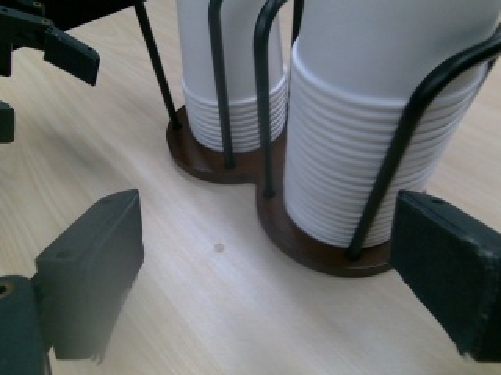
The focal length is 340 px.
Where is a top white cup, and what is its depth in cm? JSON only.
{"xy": [373, 42], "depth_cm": 10.9}
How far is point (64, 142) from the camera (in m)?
0.29
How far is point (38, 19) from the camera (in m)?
0.23
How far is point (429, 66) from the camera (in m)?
0.11
